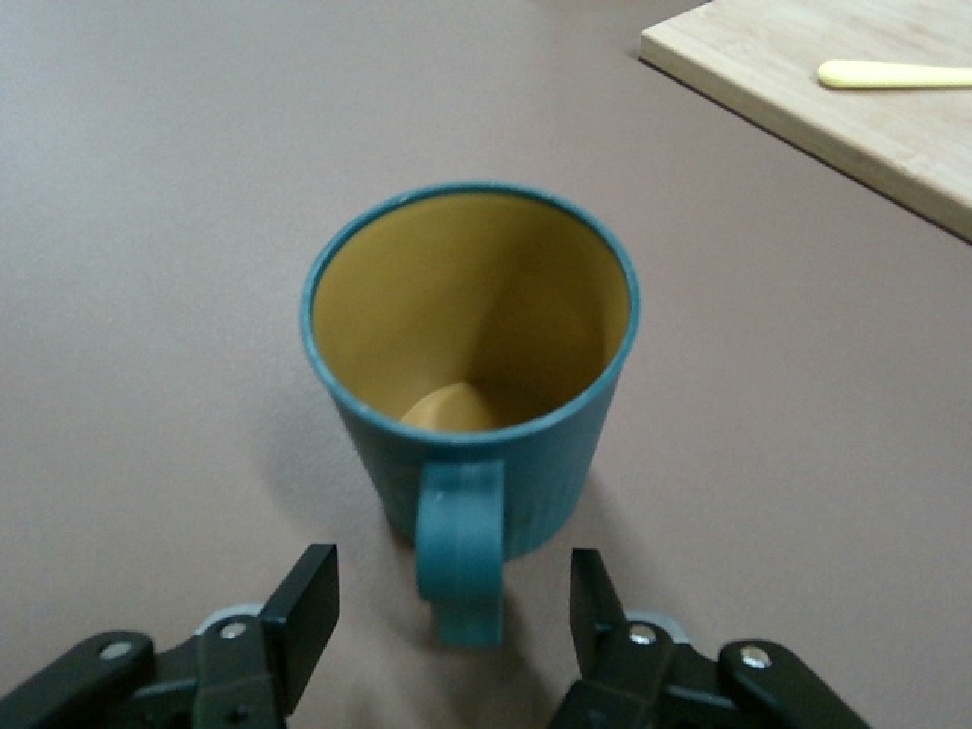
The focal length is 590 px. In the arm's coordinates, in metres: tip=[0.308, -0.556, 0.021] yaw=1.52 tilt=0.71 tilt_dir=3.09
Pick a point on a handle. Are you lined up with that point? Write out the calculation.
Handle: at (459, 555)
Spot straight below the gripper: (453, 593)
Offset right in the picture ≈ 0.005 m
Offset up in the picture ≈ -0.008 m (as if seen from straight overhead; perspective puts the point's pixel above the landing spot)
Picture right, in the arm's axes = (cos(yaw), sin(yaw)) = (cos(1.52), sin(1.52)) = (0.051, 0.999)
Picture up, in the arm's axes = (-sin(yaw), cos(yaw)) = (-0.999, 0.051)
Move = offset right * picture right + offset up * picture up = 0.005 * (0.051, 0.999) + (-0.008) * (-0.999, 0.051) = (0.008, 0.005) m
Goal = tip + move = (0.308, -0.556) + (0.008, 0.005) = (0.316, -0.551) m
Distance to move = sqrt(0.008^2 + 0.005^2) = 0.009 m
Lined up (within 0.02 m)? 0.009 < 0.02, so yes
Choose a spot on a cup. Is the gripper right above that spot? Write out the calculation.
Cup: at (473, 350)
Spot straight below the gripper: (453, 593)
Offset right in the picture ≈ 0.005 m
Offset up in the picture ≈ 0.090 m
Picture right, in the arm's axes = (cos(yaw), sin(yaw)) = (cos(1.52), sin(1.52)) = (0.051, 0.999)
Picture up, in the arm's axes = (-sin(yaw), cos(yaw)) = (-0.999, 0.051)
Move = offset right * picture right + offset up * picture up = 0.005 * (0.051, 0.999) + 0.090 * (-0.999, 0.051) = (-0.090, 0.010) m
Goal = tip + move = (0.308, -0.556) + (-0.090, 0.010) = (0.218, -0.546) m
Distance to move = sqrt((-0.090)^2 + 0.010^2) = 0.091 m
Lined up (within 0.02 m)? 0.091 >= 0.02, so no
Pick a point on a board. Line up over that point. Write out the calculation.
Board: at (866, 129)
Spot straight below the gripper: (453, 593)
Offset right in the picture ≈ 0.217 m
Offset up in the picture ≈ 0.243 m
Picture right, in the arm's axes = (cos(yaw), sin(yaw)) = (cos(1.52), sin(1.52)) = (0.051, 0.999)
Picture up, in the arm's axes = (-sin(yaw), cos(yaw)) = (-0.999, 0.051)
Move = offset right * picture right + offset up * picture up = 0.217 * (0.051, 0.999) + 0.243 * (-0.999, 0.051) = (-0.232, 0.229) m
Goal = tip + move = (0.308, -0.556) + (-0.232, 0.229) = (0.076, -0.327) m
Distance to move = sqrt((-0.232)^2 + 0.229^2) = 0.326 m
Lined up already (within 0.02 m)? 0.326 >= 0.02, so no
